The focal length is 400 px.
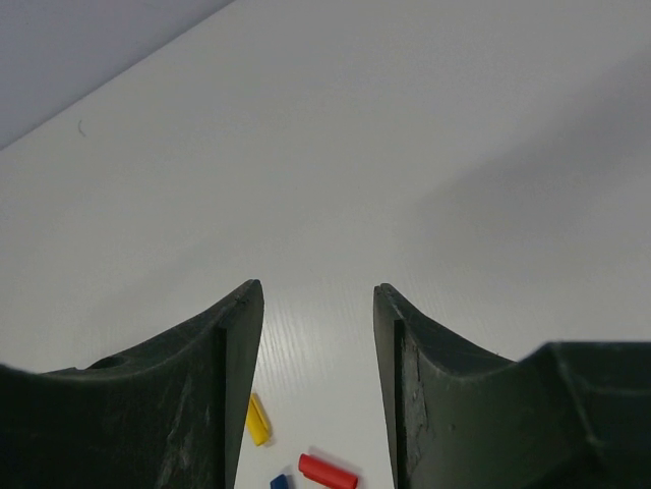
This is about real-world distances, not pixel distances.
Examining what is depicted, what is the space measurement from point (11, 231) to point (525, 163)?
61.2 cm

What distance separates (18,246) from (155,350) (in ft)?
1.833

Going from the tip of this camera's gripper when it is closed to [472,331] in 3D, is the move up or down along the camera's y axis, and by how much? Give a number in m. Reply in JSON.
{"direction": "down", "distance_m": 0.044}

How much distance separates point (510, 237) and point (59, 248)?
1.609 ft

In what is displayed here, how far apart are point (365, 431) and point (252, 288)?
18.6cm

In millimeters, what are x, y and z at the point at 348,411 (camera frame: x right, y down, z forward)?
(11, 121, 284)

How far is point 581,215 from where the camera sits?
265 mm

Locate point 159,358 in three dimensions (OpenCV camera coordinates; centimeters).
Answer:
(-3.4, 2.3, 7.8)

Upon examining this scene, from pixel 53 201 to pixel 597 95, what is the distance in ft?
1.951

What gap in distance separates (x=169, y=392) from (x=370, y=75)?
1.175 feet

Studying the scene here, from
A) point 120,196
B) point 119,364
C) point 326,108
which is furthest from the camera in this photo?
point 120,196

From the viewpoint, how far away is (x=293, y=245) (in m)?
0.346

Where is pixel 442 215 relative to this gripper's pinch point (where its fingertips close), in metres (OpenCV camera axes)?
(0.086, -0.037, 0.153)

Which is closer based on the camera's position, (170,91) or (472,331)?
(472,331)

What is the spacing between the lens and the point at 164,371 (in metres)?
0.068

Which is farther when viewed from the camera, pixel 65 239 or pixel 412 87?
pixel 65 239

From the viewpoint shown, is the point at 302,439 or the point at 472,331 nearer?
the point at 472,331

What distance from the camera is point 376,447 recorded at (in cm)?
27.0

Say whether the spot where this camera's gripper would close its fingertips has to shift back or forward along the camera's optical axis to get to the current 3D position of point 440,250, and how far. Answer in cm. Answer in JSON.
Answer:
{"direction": "forward", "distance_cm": 14.5}

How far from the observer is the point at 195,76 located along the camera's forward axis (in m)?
0.471

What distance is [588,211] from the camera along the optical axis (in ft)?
0.868

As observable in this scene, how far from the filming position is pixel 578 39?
305mm

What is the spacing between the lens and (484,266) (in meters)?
0.279

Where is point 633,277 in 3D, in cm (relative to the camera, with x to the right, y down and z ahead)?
(18.5, 2.2, 24.4)

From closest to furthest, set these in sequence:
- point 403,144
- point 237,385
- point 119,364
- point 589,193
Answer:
1. point 119,364
2. point 237,385
3. point 589,193
4. point 403,144

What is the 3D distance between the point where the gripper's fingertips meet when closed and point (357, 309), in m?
0.161

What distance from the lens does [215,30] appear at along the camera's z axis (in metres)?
0.485
